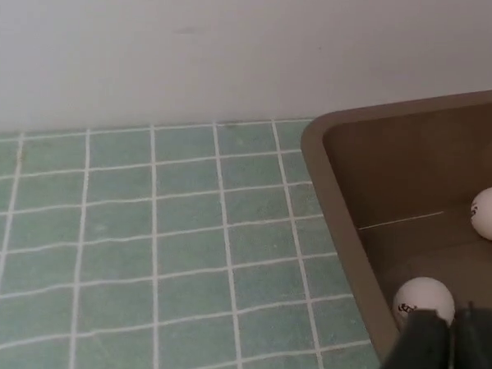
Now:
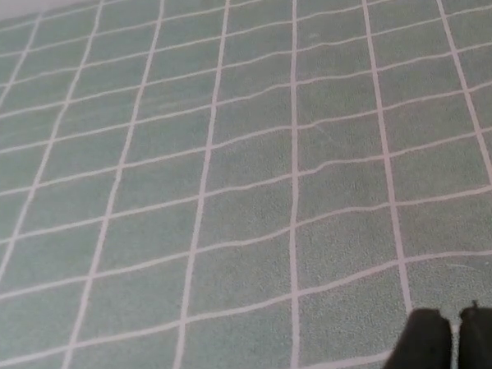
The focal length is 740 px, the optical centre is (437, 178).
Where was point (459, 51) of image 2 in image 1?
[234, 267]
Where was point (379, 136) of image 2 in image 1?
[152, 355]
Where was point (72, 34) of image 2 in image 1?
out of view
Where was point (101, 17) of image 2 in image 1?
out of view
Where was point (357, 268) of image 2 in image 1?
out of view
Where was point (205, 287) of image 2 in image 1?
out of view
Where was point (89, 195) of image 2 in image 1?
out of view
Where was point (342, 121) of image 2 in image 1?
[120, 333]
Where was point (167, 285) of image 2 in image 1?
out of view
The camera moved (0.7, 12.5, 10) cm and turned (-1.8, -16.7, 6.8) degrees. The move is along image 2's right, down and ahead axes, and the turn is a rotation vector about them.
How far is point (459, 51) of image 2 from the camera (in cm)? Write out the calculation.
In image 1: (234, 267)
Lens distortion: small
With the camera's turn undone = (234, 267) rotated by (1.8, 16.7, -6.8) degrees = (464, 251)
Shift in y = 251 - 51 = 200 px
Pixels from centre = 251 - 178 = 73 px
Depth = (focal length × move down - pixels from centre × move ahead) / shift = (740 × 12.5 - 73 × 10) / 200 = (9250 - 730) / 200 = 8520 / 200 = 42.6 cm
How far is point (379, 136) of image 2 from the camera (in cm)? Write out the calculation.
In image 1: (152, 355)
Lens distortion: small
With the camera's turn undone = (152, 355) rotated by (1.8, 16.7, -6.8) degrees = (401, 339)
Shift in y = 339 - 136 = 203 px
Pixels from centre = 339 - 178 = 161 px
Depth = (focal length × move down - pixels from centre × move ahead) / shift = (740 × 12.5 - 161 × 10) / 203 = (9250 - 1610) / 203 = 7640 / 203 = 37.6 cm
